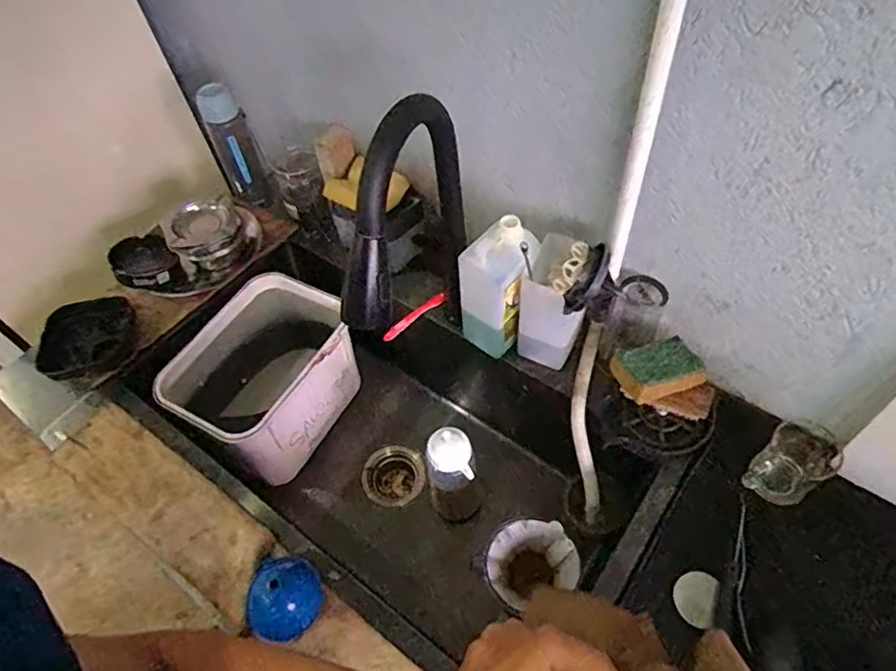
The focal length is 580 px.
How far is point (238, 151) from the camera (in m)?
0.980
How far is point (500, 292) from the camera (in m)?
0.750
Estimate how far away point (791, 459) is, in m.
0.640
